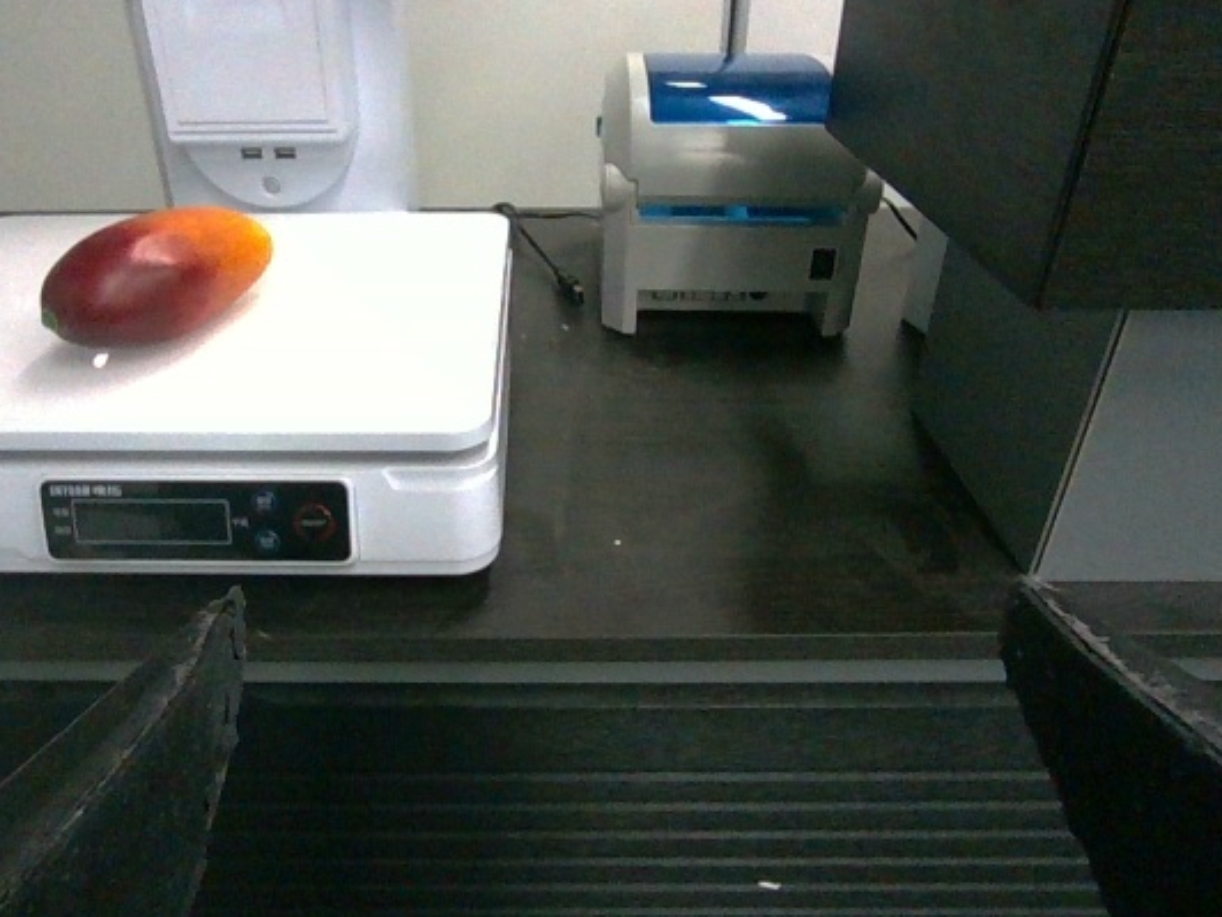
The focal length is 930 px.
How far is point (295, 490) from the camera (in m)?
0.384
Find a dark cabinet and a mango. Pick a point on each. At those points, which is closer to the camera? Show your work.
Dark cabinet: at (1016, 51), depth ≈ 32.1 cm
Mango: at (157, 274), depth ≈ 42.0 cm
Comparison: 32.1 < 42.0
Closer: dark cabinet
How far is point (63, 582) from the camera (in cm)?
42.5
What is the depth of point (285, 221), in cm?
62.0
